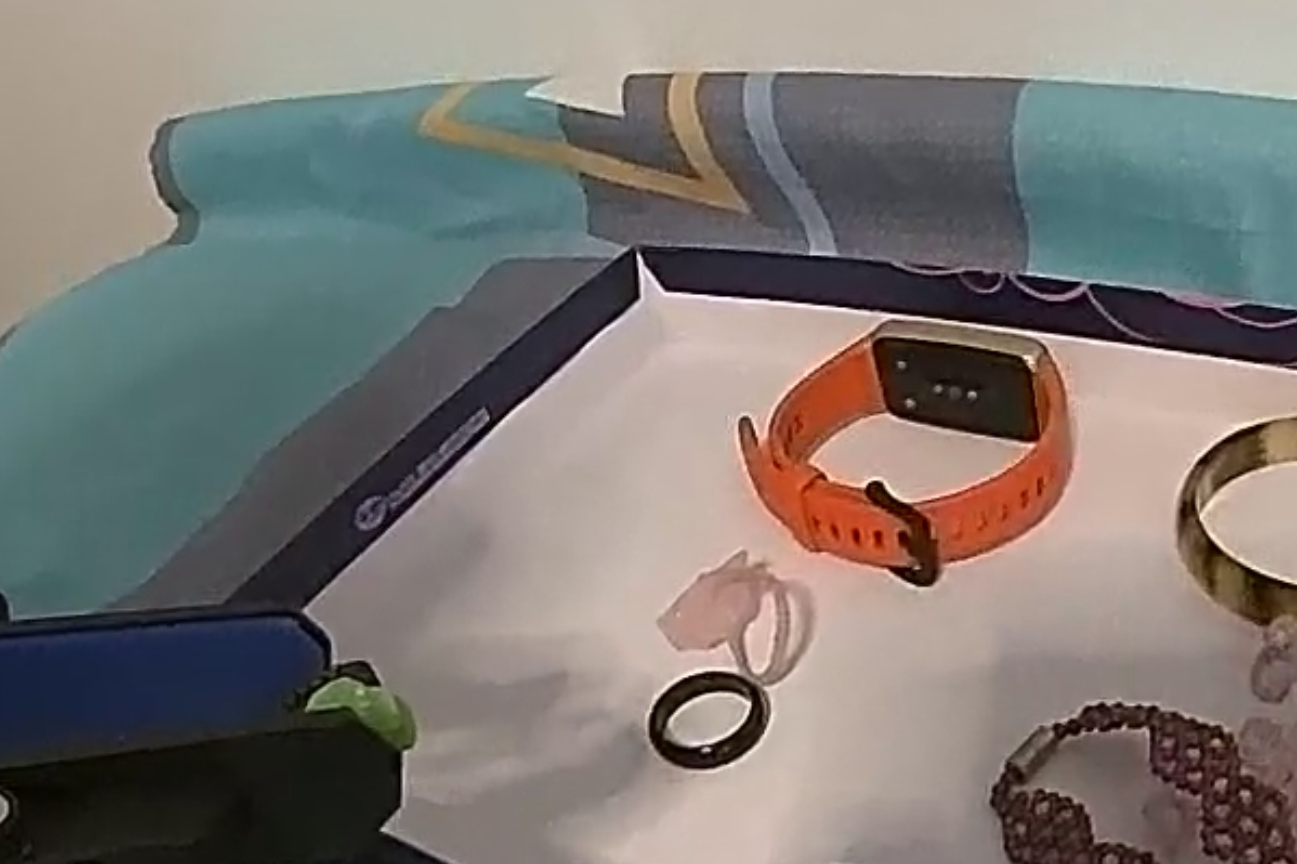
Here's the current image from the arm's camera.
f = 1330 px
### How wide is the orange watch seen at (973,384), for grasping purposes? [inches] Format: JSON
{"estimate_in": 2.7}

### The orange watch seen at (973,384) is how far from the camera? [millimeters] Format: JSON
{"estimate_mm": 292}

